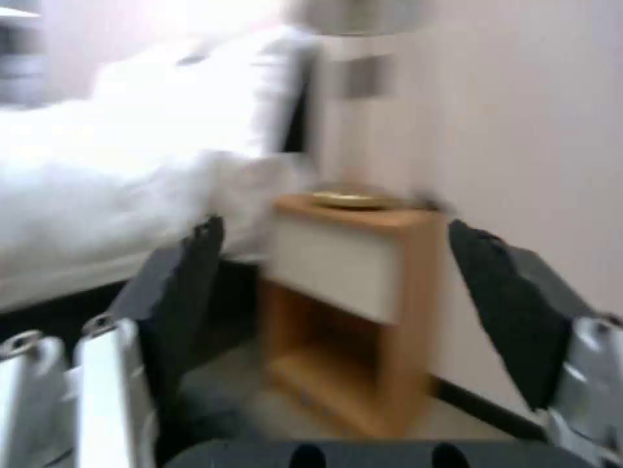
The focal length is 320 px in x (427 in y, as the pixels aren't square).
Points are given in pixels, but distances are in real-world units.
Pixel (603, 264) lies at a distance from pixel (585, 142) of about 21.2 centimeters.
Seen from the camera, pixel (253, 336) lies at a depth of 121.9 centimeters.
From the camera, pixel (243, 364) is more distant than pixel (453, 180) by 14.6 centimeters.
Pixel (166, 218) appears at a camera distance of 65.6 centimeters.
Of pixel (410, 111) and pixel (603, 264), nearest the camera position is pixel (603, 264).
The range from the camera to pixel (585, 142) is 72.2 centimeters.
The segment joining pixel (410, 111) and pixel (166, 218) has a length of 74.6 centimeters.
